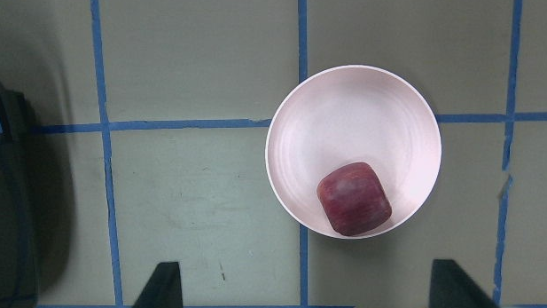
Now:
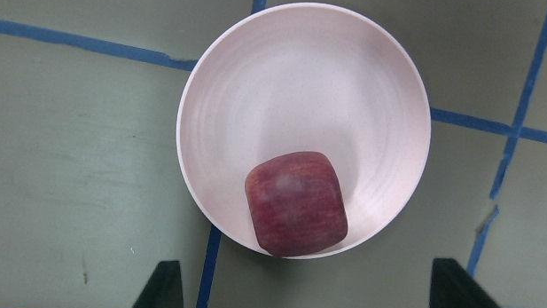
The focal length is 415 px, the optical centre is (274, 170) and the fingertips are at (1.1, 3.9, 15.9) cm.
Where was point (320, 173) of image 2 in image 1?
[364, 175]
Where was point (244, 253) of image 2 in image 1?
[326, 241]
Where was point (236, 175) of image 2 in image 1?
[310, 188]
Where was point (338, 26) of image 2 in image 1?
[359, 77]
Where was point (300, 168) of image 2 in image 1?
[351, 174]
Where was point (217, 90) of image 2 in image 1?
[287, 135]
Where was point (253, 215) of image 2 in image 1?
[326, 210]
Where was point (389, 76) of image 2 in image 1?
[402, 101]
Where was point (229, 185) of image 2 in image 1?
[306, 195]
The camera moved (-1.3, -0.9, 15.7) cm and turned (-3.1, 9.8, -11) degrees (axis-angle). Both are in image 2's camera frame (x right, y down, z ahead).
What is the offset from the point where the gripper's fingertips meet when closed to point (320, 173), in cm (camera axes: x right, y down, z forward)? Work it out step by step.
In image 1: (364, 175)
Lens distortion: small
Corrected for the turn = (364, 175) rotated by (3.1, -9.8, 11) degrees = (292, 163)
Disparity in x = 292 - 320 = -28 px
Pixels from centre = 292 - 274 = 18 px
Depth = (focal length × move right - pixels from centre × move ahead) / disparity = (415 × (-1.3) - 18 × 15.7) / (-28) = (-539.5 - 282.6) / (-28) = -822.1 / (-28) = 29.4 cm
Right of the camera = (x - centre x) × depth / focal length = (320 - 274) × 29.4 / 415 = 3.3 cm
Down from the camera = (y - centre y) × depth / focal length = (173 - 170) × 29.4 / 415 = 0.2 cm
From the fingertips = (right, down, depth) - fingertips = (3.3, 0.2, 29.4) - (1.1, 3.9, 15.9) = (2.2, -3.7, 13.5) cm
Would closing now pinch that exact spot? no
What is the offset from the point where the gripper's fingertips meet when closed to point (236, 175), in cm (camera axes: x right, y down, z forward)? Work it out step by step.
In image 1: (310, 188)
Lens distortion: small, but the point shifts too little to triangulate reliably
Depth by eye ≈ 34.3 cm
Right of the camera = (x - centre x) × depth / focal length = (236 - 274) × 34.3 / 415 = -3.1 cm
Down from the camera = (y - centre y) × depth / focal length = (175 - 170) × 34.3 / 415 = 0.4 cm
From the fingertips = (right, down, depth) - fingertips = (-3.1, 0.4, 34.3) - (1.1, 3.9, 15.9) = (-4.2, -3.5, 18.4) cm
Would closing now pinch that exact spot? no
